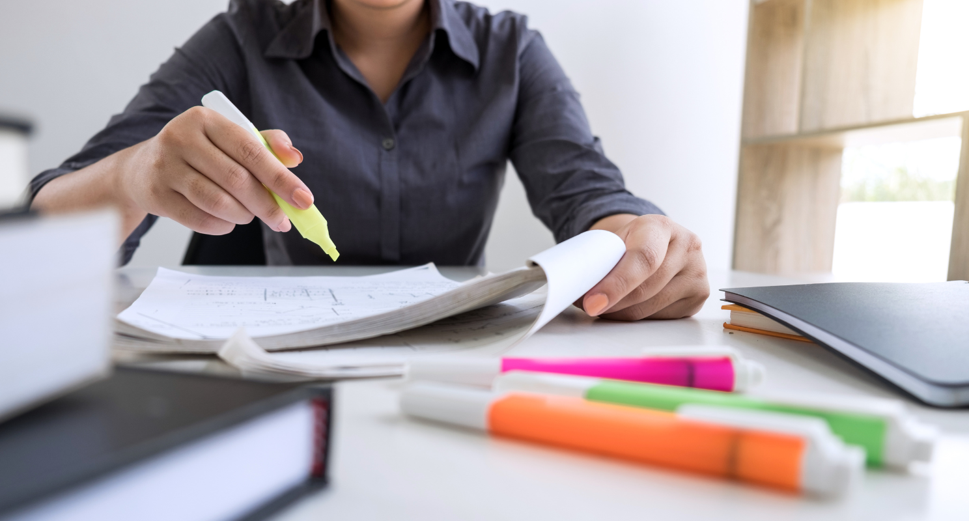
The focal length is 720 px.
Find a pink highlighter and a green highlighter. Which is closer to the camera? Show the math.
Pink highlighter: pixel (628, 369), depth ≈ 26.6 cm
Green highlighter: pixel (839, 413), depth ≈ 20.7 cm
Depths: 20.7 < 26.6
Closer to the camera: green highlighter
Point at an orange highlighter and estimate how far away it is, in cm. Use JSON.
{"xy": [660, 436], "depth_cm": 20.6}
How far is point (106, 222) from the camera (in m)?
0.17
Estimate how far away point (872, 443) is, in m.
0.21
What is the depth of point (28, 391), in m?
0.16
